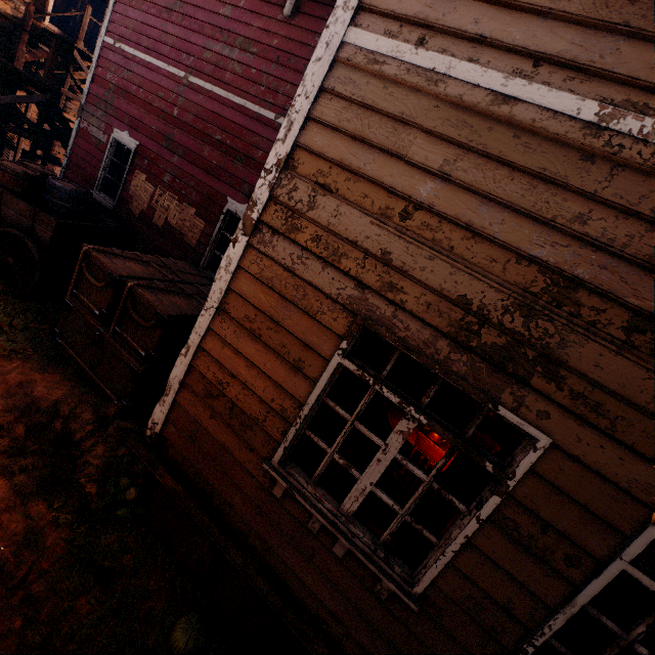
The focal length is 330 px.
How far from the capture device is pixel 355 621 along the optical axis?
99.9 inches

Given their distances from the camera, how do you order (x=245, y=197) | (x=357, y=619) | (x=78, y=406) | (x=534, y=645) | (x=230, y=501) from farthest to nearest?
(x=245, y=197)
(x=78, y=406)
(x=230, y=501)
(x=357, y=619)
(x=534, y=645)

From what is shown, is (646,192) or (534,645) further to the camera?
(534,645)

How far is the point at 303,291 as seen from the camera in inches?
103

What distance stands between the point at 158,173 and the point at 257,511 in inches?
290

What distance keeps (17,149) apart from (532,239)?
16798mm

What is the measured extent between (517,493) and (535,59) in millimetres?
2615

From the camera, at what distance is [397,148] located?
226 centimetres

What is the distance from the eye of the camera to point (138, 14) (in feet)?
24.0

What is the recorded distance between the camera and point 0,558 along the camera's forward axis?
285 centimetres

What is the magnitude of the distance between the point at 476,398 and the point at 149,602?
3.54 metres

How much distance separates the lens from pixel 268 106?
6.03 meters

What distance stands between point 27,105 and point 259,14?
10740 millimetres

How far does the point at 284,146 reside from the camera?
2596mm

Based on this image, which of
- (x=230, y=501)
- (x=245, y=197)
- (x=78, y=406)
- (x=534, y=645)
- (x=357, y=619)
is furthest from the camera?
(x=245, y=197)

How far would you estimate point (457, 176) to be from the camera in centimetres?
211

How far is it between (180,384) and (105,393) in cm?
263

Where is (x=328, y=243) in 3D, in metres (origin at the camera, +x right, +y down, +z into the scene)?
(0.00, -0.65, 2.51)

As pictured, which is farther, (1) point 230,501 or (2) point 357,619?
(1) point 230,501

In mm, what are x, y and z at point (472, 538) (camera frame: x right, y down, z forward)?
(954, 1393, 2158)

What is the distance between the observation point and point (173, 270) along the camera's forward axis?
588 cm

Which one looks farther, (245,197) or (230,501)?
(245,197)

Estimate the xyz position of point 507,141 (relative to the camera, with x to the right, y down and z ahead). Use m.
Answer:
(1.09, -1.13, 2.00)
